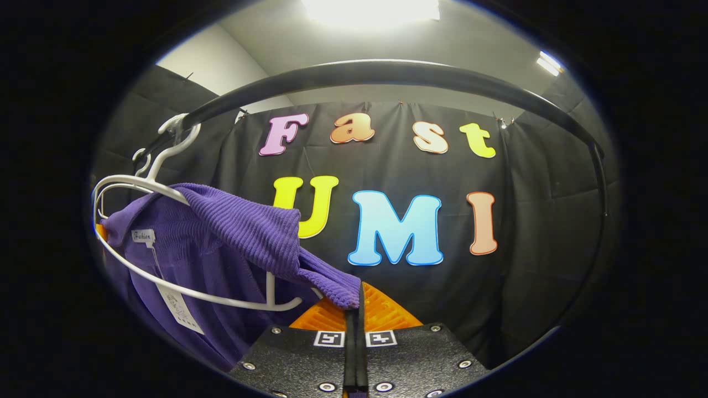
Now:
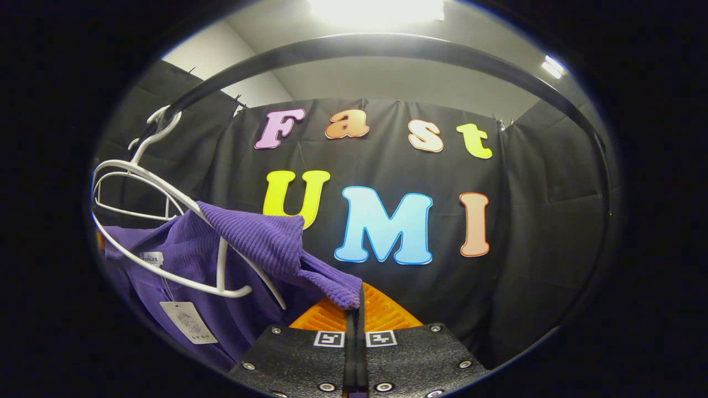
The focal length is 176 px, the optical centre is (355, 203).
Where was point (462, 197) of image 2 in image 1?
[469, 196]
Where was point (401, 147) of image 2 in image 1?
[407, 150]
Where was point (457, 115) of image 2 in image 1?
[459, 115]
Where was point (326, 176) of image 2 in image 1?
[334, 181]
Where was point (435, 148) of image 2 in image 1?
[440, 150]
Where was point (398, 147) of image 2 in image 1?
[404, 149]
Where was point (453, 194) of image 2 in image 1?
[460, 194]
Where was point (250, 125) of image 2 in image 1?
[253, 131]
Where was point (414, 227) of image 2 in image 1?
[424, 228]
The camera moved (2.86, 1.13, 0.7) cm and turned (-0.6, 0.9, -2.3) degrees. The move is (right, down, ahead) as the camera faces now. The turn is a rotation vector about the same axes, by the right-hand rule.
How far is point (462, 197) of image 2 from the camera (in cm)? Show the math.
Same point in image 1: (469, 196)
Lens distortion: too large to triangulate
Depth ~ 64.5 cm
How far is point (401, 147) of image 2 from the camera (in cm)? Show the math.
Same point in image 1: (407, 150)
Lens distortion: too large to triangulate
Depth ~ 75.4 cm
